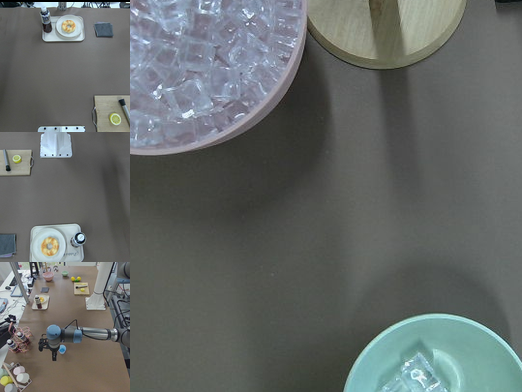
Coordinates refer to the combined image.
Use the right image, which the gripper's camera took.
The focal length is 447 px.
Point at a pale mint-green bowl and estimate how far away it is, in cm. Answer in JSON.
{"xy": [464, 348], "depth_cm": 35.5}
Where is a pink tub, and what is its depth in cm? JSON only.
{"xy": [285, 86], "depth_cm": 31.2}
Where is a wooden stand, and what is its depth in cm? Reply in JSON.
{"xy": [387, 0], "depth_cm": 38.4}
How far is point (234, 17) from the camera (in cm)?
33.5
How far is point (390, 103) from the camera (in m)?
0.385
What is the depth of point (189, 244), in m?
0.372
